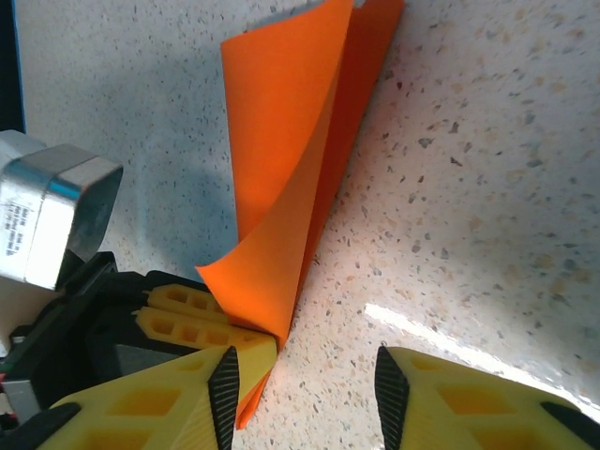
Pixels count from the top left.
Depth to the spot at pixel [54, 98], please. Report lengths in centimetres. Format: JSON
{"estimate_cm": 41.2}
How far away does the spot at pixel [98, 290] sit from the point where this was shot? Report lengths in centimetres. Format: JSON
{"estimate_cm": 16.3}
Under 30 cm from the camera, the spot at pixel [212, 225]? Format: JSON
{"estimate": true}
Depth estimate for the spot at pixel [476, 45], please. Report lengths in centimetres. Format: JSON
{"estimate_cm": 10.3}
